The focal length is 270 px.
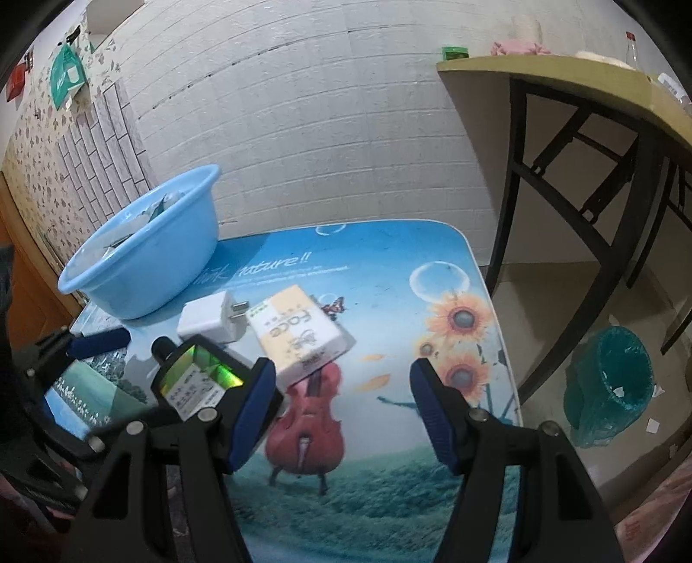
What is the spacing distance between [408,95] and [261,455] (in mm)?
709

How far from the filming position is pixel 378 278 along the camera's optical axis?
0.218 m

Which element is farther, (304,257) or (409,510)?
(304,257)

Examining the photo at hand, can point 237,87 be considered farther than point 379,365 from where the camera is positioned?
Yes

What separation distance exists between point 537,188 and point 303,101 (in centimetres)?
57.3

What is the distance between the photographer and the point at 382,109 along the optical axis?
535 millimetres

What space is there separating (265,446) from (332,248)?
0.619 ft

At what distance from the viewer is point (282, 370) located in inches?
5.72

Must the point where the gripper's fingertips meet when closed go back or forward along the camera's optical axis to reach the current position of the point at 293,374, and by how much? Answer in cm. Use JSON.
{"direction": "forward", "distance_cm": 2.2}

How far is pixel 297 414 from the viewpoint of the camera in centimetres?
14.4

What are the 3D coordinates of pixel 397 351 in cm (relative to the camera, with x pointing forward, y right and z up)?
(16.5, 3.5, -3.8)

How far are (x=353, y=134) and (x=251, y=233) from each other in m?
0.459

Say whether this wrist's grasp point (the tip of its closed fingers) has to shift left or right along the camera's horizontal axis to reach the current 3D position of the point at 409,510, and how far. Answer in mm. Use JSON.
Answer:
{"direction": "right", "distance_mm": 31}

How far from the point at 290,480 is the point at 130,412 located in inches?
6.03

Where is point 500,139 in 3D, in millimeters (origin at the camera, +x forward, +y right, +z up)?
(532, 419, 408)

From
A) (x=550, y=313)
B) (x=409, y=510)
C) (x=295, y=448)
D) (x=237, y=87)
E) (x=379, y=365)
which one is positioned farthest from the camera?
(x=550, y=313)

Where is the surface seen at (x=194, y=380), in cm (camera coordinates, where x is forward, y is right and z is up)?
(14.3, -9.4, -5.6)

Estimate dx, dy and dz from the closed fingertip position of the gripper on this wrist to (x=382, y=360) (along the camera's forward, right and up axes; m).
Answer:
(0.033, 0.024, -0.006)

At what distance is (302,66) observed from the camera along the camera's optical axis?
461mm

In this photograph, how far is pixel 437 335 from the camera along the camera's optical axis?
6.59 inches

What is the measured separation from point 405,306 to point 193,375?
6.06 inches

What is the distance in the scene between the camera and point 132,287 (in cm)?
19.5

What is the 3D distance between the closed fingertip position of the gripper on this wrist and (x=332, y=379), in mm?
34

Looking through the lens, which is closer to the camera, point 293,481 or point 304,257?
point 293,481

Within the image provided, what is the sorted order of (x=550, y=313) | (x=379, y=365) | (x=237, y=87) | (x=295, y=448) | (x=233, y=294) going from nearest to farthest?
(x=295, y=448), (x=379, y=365), (x=233, y=294), (x=237, y=87), (x=550, y=313)

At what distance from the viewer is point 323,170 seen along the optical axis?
669 mm

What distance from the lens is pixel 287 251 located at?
0.892ft
